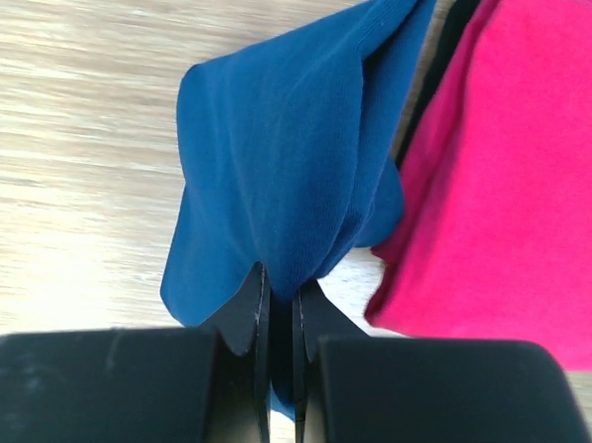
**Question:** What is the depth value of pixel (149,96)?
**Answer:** 29.9cm

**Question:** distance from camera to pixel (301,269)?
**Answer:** 10.8cm

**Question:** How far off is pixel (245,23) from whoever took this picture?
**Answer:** 29.4cm

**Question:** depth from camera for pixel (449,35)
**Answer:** 29.2cm

